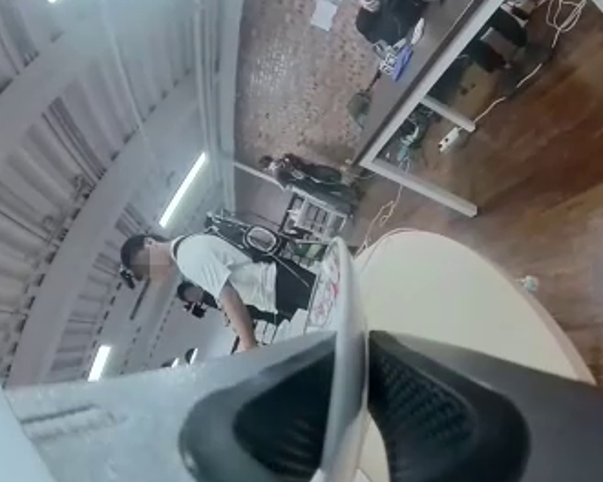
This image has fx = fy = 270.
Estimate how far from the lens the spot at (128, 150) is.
It's 268.3 centimeters away.
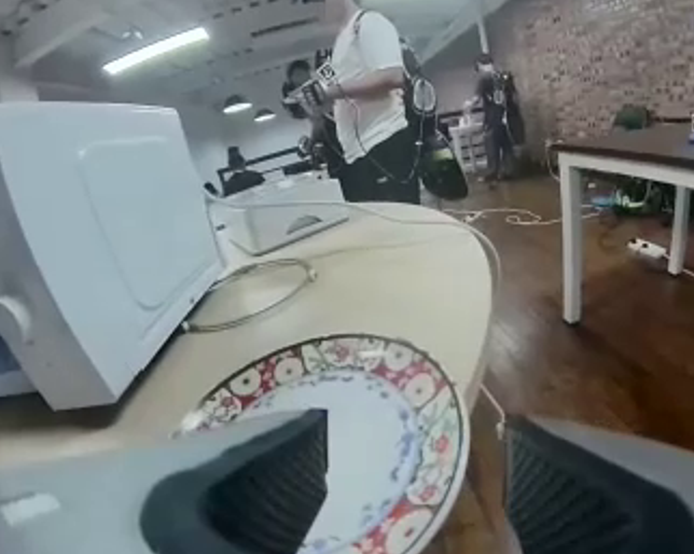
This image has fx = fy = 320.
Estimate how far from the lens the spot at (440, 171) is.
It's 132.7 centimeters away.
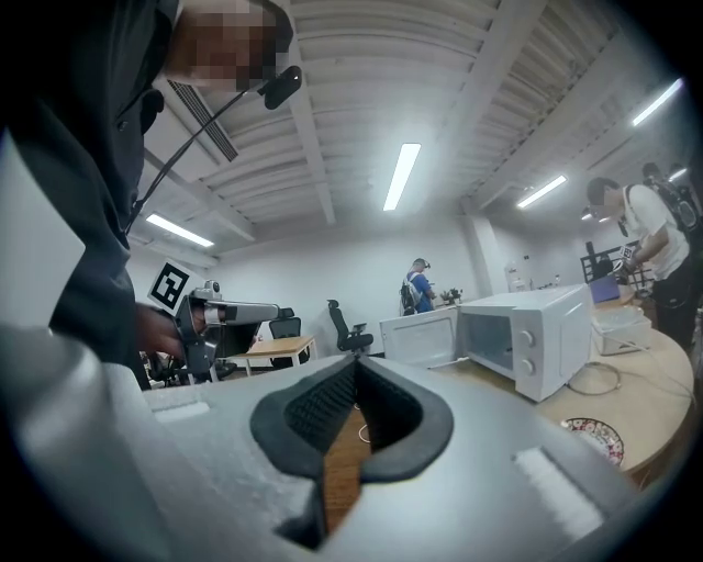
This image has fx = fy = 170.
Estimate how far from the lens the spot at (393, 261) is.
It's 294.6 centimeters away.
